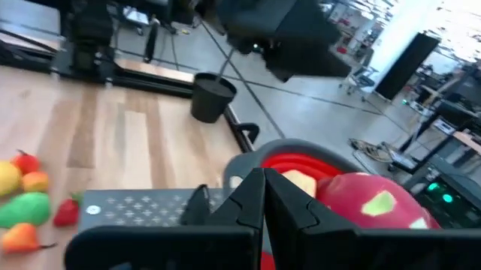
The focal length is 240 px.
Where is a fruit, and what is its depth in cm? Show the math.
Location: (25, 161)
Edge pixels: (18, 154), (35, 171)
Span in the image = sqrt((35 - 18)^2 + (171 - 154)^2) = 24 px
Physical span ≈ 3.3 cm
Depth = focal length * physical span / span in the image = 240 * 3.3 / 24 = 33.0 cm
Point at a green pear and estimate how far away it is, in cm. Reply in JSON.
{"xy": [27, 208], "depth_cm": 30.3}
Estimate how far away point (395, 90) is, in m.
4.74
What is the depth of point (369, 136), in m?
3.94
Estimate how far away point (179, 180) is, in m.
0.47
